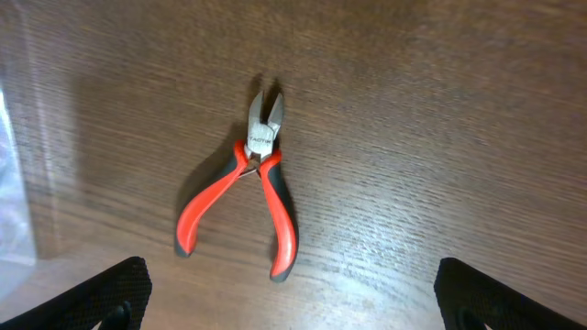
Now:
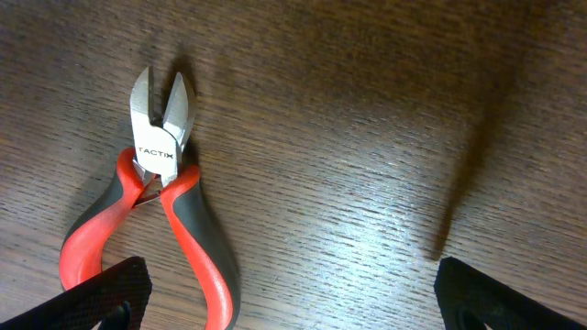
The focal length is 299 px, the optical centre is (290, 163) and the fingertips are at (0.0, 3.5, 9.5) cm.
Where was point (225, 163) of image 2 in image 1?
[295, 148]
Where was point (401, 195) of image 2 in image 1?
[404, 163]
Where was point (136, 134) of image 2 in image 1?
[249, 129]
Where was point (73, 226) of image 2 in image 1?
[194, 193]
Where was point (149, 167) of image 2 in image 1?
[254, 149]
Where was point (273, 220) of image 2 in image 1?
[323, 185]
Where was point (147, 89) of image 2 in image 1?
[261, 102]
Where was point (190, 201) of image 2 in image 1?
[276, 171]
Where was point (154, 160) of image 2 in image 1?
[258, 145]
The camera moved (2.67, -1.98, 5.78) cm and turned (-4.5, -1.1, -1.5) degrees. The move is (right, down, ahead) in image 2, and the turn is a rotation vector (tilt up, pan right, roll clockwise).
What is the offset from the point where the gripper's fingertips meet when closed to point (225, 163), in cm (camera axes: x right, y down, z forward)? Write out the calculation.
In image 1: (295, 148)
Lens distortion: small
Without the rotation = (295, 148) rotated by (4.5, 1.1, 1.5) degrees = (302, 125)
Disparity in x = 302 − 225 = 77 px
Pixels from centre = 302 − 290 = 12 px
Depth = (focal length × move right − pixels from centre × move ahead) / disparity = (299 × 2.67 − 12 × 5.78) / 77 = (798.33 − 69.36) / 77 = 728.97 / 77 = 9.5 cm
Right of the camera = (x − centre x) × depth / focal length = (225 − 290) × 9.5 / 299 = -2.1 cm
Down from the camera = (y − centre y) × depth / focal length = (163 − 163) × 9.5 / 299 = 0.0 cm
From the fingertips = (right, down, depth) − fingertips = (-2.1, 0.0, 9.5) − (0.0, 3.5, 9.5) = (-2.1, -3.5, 0.0) cm
Between the fingers? no
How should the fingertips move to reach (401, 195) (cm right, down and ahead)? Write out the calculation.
In image 1: (404, 163)
Lens distortion: small
Without the rotation = (404, 163) rotated by (4.5, 1.1, 1.5) degrees = (411, 142)
Disparity in y = 142 − 195 = -53 px
Pixels from centre = 142 − 163 = -21 px
Depth = (focal length × move down − pixels from centre × move ahead) / disparity = (299 × (-1.98) − (-21) × 5.78) / (-53) = (-592.02 − (-121.38)) / (-53) = -470.64 / (-53) = 8.9 cm
Right of the camera = (x − centre x) × depth / focal length = (401 − 290) × 8.9 / 299 = 3.3 cm
Down from the camera = (y − centre y) × depth / focal length = (195 − 163) × 8.9 / 299 = 1.0 cm
From the fingertips = (right, down, depth) − fingertips = (3.3, 1.0, 8.9) − (0.0, 3.5, 9.5) = (3.3, -2.5, -0.6) cm
Between the fingers? no
